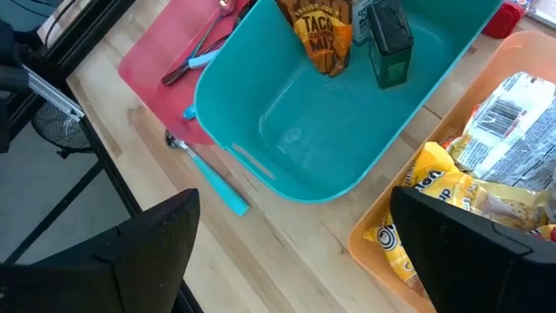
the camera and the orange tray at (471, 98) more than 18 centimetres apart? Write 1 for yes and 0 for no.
1

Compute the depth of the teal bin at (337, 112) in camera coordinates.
35.4 centimetres

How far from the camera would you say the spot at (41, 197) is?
174.4 centimetres

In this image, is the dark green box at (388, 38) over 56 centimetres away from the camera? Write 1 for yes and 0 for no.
0

